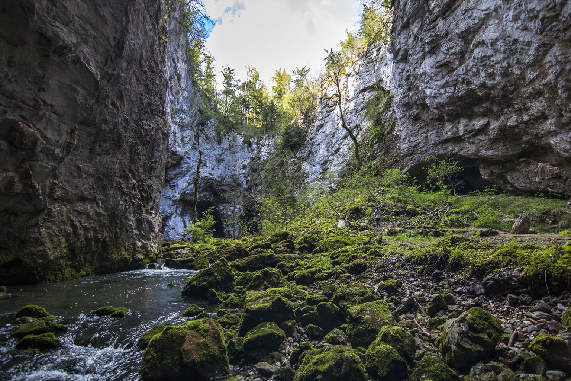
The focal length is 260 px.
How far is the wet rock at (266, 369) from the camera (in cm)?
360.5
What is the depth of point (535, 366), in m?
2.818
